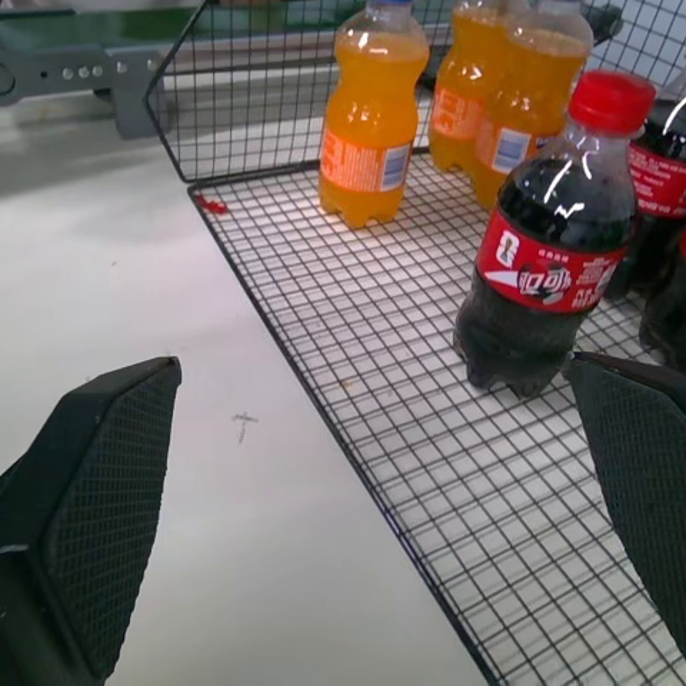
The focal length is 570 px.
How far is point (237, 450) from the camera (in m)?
0.26
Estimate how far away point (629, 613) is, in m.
0.22
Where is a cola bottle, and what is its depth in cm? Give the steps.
Position in the image: (560, 222)
Opposite edges: (505, 382), (614, 73)
Size in pixels = sqrt((614 - 505)**2 + (382 - 73)**2) = 328 px
Real size ~ 14.5 cm
Depth = focal length * real size / size in pixels = 570 * 14.5 / 328 = 25.2 cm
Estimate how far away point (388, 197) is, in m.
0.39
